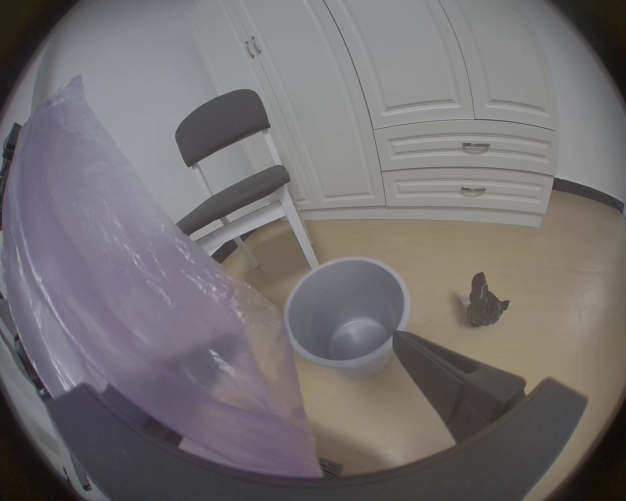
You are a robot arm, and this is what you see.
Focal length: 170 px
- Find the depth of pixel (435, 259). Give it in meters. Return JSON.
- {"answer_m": 0.545}
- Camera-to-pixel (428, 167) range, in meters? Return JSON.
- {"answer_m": 0.564}
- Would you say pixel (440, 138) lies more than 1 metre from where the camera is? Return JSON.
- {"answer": false}
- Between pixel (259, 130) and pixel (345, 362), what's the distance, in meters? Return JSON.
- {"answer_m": 0.759}
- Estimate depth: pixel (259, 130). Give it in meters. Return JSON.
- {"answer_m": 0.556}
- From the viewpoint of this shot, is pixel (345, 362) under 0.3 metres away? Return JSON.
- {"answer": true}
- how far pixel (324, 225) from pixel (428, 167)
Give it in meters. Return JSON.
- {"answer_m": 0.633}
